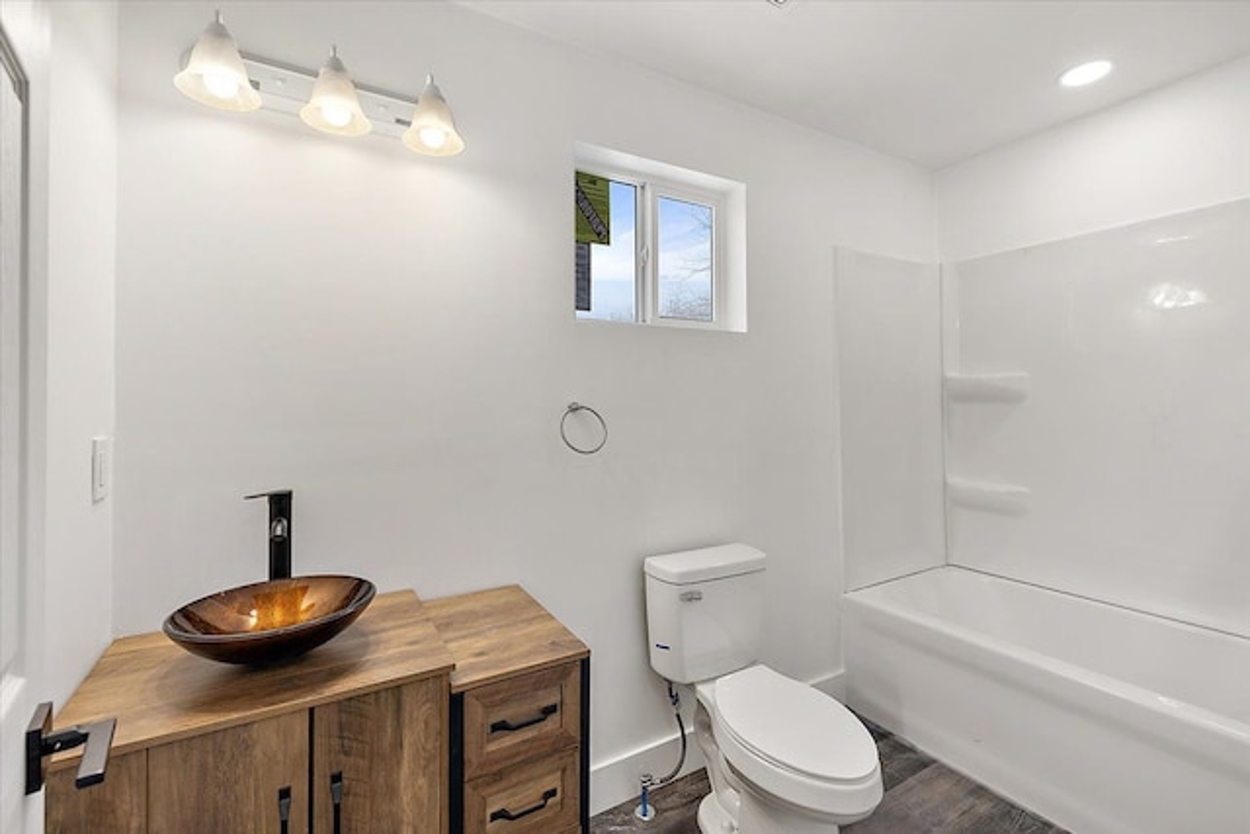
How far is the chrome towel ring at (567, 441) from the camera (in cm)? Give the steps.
Edges: (583, 403), (583, 456)
Actual size ≈ 17.7 cm
Apparent size = 456 − 403 = 53 px
Focal length ≈ 550 px
Depth = focal length × actual size / apparent size = 550 × 17.7 / 53 = 183.7 cm
